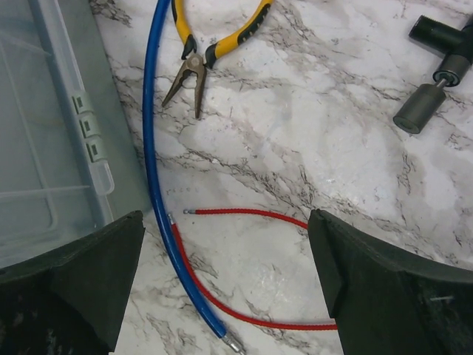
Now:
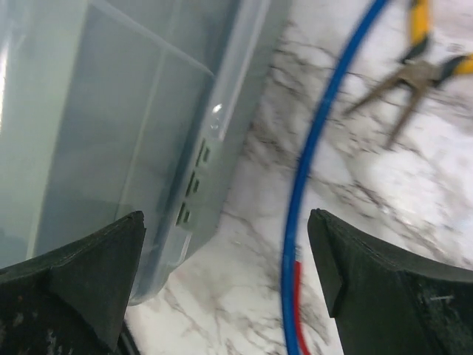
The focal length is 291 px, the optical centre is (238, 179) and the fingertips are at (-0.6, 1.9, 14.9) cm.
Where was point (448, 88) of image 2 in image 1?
[218, 66]
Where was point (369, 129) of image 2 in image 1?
[183, 110]
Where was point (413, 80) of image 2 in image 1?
[193, 68]
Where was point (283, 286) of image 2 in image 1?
[168, 248]
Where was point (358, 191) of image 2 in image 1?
[192, 156]
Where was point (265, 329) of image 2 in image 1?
[171, 290]
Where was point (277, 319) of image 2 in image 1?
[176, 277]
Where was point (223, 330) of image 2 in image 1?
[141, 308]
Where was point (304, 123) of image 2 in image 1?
[140, 121]
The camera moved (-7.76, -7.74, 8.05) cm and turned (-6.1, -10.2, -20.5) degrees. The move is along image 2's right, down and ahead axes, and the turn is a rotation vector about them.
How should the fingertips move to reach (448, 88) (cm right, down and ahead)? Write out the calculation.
Match in image 1: (218, 66)
Lens distortion: small
With the camera's turn undone = (218, 66) rotated by (6.1, 10.2, 20.5) degrees = (319, 37)
Disparity in x = 319 - 448 = -129 px
Pixels from centre = 319 - 238 = 81 px
Depth = (focal length · move right - pixels from centre · move ahead) / disparity = (291 · (-7.76) - 81 · 8.05) / (-129) = (-2258.16 - 652.05) / (-129) = -2910.21 / (-129) = 22.6 cm
Right of the camera ≈ 16.5 cm
Down from the camera ≈ -7.2 cm
Offset = (right, down, depth) - fingertips = (16.5, -7.2, 22.6) - (-0.6, 1.9, 14.9) = (17.1, -9.1, 7.7) cm
Would the fingertips close on that exact spot? no
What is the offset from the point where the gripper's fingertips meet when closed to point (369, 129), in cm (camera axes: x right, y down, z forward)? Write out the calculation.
Match in image 1: (183, 110)
Lens distortion: small
With the camera's turn undone = (183, 110) rotated by (6.1, 10.2, 20.5) degrees = (267, 72)
Disparity in x = 267 - 369 = -102 px
Pixels from centre = 267 - 238 = 29 px
Depth = (focal length · move right - pixels from centre · move ahead) / disparity = (291 · (-7.76) - 29 · 8.05) / (-102) = (-2258.16 - 233.45) / (-102) = -2491.61 / (-102) = 24.4 cm
Right of the camera = (x - centre x) · depth / focal length = (369 - 238) · 24.4 / 291 = 11.0 cm
Down from the camera = (y - centre y) · depth / focal length = (129 - 179) · 24.4 / 291 = -4.2 cm
Offset = (right, down, depth) - fingertips = (11.0, -4.2, 24.4) - (-0.6, 1.9, 14.9) = (11.6, -6.1, 9.5) cm
Would the fingertips close on that exact spot? no
